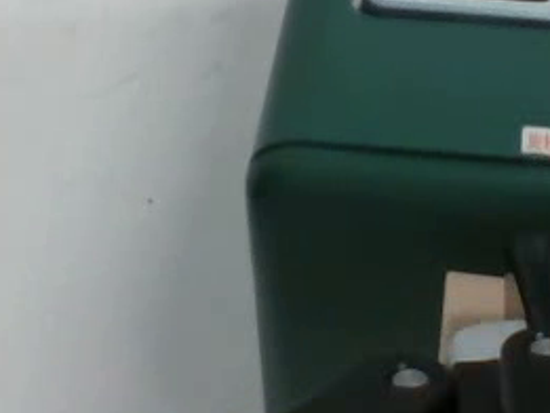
The surface at 281,89 from the surface at 409,95, distance? In inches, please.
Answer:
roughly 0.9 in
Give me the difference in range between the surface at 51,154 and the surface at 483,256, the first being farther. In inches, please.
Answer:
roughly 8.0 in
For this image, is the surface at 112,346 less than 7 in away from the camera? Return a boolean.
Answer:
false
In this picture, how far from the camera is the surface at 144,114? In inches, please.
Answer:
roughly 16.6 in
